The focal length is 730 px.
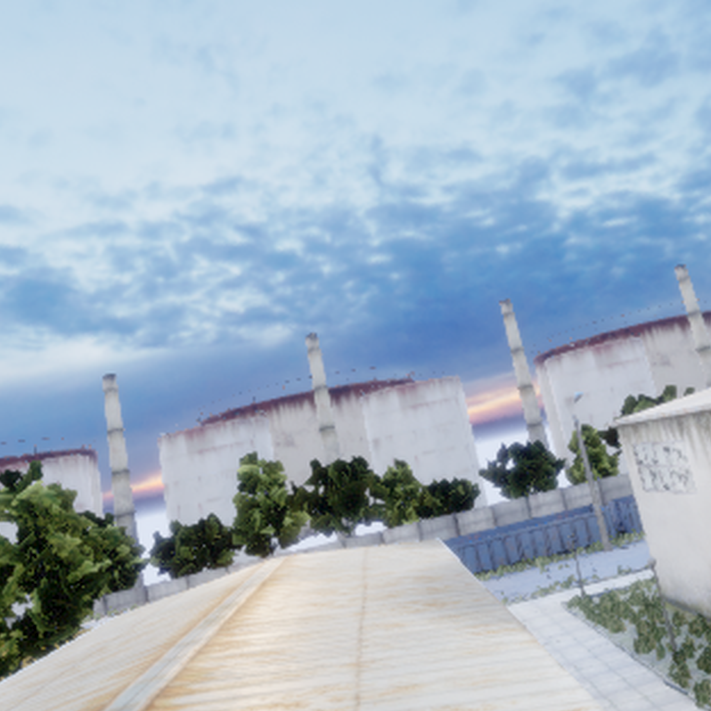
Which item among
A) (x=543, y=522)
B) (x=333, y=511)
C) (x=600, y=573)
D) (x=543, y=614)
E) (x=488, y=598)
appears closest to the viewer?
(x=488, y=598)

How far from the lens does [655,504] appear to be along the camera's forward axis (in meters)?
30.9

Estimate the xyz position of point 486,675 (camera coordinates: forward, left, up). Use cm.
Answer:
(1114, -204, -472)

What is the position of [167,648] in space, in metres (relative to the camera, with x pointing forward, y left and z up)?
(16.61, 3.75, -6.07)

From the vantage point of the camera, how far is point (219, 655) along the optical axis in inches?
582

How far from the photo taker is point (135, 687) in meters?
13.4

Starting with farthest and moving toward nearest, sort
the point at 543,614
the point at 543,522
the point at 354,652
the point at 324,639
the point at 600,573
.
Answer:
1. the point at 543,522
2. the point at 600,573
3. the point at 543,614
4. the point at 324,639
5. the point at 354,652

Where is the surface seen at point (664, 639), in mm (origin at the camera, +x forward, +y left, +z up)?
(27273, -11797, -10655)

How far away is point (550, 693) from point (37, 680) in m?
14.3

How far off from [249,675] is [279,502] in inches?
1878

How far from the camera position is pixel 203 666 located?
14.0m

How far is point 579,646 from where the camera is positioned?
29182 millimetres

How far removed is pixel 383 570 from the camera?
2358cm

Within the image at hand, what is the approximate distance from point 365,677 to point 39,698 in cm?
796

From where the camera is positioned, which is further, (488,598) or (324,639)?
(488,598)

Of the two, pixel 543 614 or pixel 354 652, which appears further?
pixel 543 614

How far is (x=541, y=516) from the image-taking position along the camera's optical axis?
57.2 m

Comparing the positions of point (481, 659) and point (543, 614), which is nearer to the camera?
point (481, 659)

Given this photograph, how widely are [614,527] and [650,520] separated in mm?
19435

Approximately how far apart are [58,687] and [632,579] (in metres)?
29.9

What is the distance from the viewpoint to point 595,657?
27.3m

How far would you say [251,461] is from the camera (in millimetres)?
61370

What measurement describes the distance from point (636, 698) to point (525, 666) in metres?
14.0
